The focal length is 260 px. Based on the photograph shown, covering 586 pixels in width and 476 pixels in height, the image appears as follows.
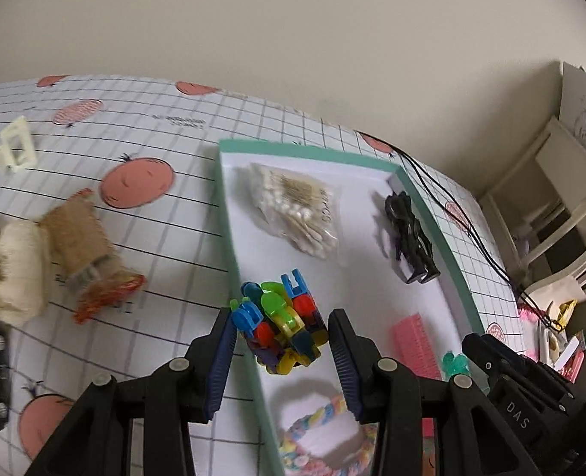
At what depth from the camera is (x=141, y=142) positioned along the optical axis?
0.223 metres

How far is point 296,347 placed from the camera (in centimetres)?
10.0

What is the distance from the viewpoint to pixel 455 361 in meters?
0.194

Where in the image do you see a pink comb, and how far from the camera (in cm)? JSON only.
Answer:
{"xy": [413, 343], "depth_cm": 17.6}

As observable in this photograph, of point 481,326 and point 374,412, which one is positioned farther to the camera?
point 481,326

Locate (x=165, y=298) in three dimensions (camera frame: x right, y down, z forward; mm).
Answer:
(-83, 40, 155)

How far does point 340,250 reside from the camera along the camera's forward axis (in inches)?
8.98

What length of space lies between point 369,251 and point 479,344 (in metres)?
0.132

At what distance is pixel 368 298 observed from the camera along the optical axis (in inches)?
8.25

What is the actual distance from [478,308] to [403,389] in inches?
11.53

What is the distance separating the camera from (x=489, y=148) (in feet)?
1.393

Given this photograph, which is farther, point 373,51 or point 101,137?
point 373,51

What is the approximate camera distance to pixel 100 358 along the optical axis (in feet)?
0.380

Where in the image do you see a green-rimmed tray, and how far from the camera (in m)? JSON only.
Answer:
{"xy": [431, 228], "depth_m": 0.271}

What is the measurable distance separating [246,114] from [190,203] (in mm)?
169

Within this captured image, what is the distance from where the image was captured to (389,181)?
32.2cm

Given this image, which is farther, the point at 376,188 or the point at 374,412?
the point at 376,188

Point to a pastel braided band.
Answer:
(323,442)

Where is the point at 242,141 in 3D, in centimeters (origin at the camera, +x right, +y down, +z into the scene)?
(-4.4, -8.7, 22.3)

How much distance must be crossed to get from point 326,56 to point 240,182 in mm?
263
